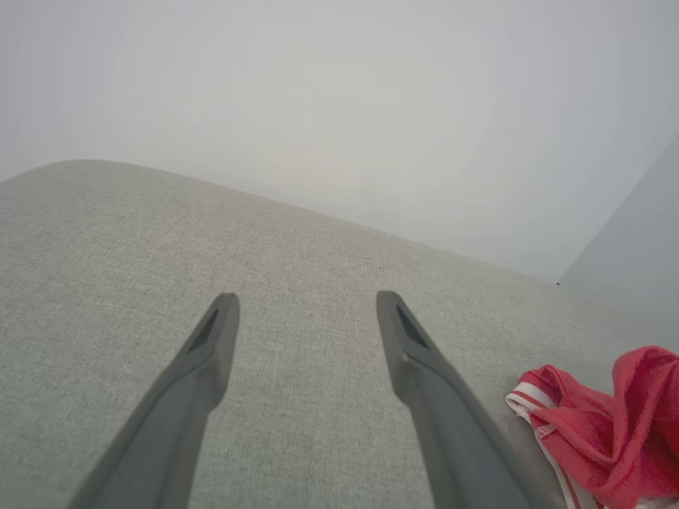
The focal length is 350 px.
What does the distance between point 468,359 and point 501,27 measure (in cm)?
49.2

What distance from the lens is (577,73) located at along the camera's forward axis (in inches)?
21.36

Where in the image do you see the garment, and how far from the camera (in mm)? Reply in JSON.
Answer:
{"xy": [639, 418], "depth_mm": 187}

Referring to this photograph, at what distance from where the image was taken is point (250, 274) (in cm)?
28.9

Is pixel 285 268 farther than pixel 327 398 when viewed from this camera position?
Yes

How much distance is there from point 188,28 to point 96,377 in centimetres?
53.1

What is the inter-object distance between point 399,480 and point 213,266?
0.201m

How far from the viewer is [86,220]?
0.295 m

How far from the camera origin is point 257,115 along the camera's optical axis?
1.875ft

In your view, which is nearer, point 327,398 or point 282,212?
point 327,398

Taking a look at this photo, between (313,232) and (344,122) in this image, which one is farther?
(344,122)

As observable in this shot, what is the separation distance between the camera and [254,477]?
17.2cm

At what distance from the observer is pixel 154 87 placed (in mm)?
544

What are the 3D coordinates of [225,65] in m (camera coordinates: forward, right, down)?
(0.528, -0.182, -0.303)

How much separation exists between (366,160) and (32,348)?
1.758 ft

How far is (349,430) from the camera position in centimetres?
20.4

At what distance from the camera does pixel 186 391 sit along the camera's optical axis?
0.237ft

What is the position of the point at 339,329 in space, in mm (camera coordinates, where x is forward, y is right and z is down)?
(265, -1, 56)
